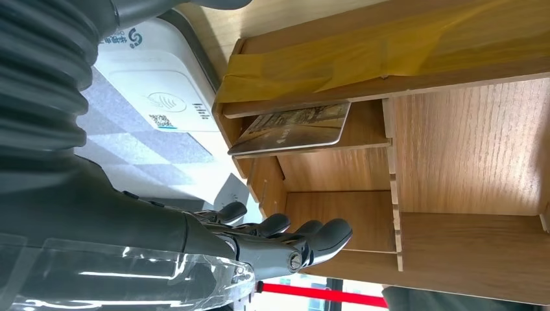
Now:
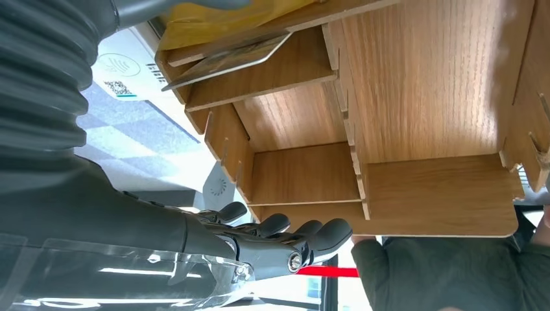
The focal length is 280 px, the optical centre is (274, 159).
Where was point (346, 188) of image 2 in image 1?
[381, 237]
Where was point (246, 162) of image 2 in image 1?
[280, 201]
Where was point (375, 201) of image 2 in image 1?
[407, 252]
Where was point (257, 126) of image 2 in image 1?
[294, 168]
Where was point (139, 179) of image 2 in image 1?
[150, 185]
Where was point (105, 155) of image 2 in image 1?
[120, 161]
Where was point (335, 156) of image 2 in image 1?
[370, 203]
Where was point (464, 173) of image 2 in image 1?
[501, 233]
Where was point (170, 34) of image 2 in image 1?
[226, 87]
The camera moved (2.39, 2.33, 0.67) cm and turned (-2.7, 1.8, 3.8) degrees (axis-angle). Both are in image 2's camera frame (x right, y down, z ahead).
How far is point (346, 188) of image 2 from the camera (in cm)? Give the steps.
Match in image 1: (381, 237)
Lens distortion: small
With the camera's turn undone = (381, 237) rotated by (2.7, -1.8, -3.8) degrees = (374, 215)
Parallax in x = 374 - 346 = 28 px
Pixels from centre = 374 - 274 = 100 px
Depth = (focal length · move right - pixels from centre · move ahead) / parallax = (280 · 2.39 - 100 · 0.67) / 28 = (669.2 - 67) / 28 = 602.2 / 28 = 21.5 cm
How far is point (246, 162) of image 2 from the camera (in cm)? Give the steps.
Match in image 1: (280, 201)
Lens distortion: small
With the camera's turn undone = (280, 201) rotated by (2.7, -1.8, -3.8) degrees = (274, 187)
Parallax in x = 274 - 246 = 28 px
Pixels from centre = 274 - 274 = 0 px
Depth = (focal length · move right - pixels from centre · move ahead) / parallax = (280 · 2.39 - 0 · 0.67) / 28 = (669.2 - 0) / 28 = 669.2 / 28 = 23.9 cm
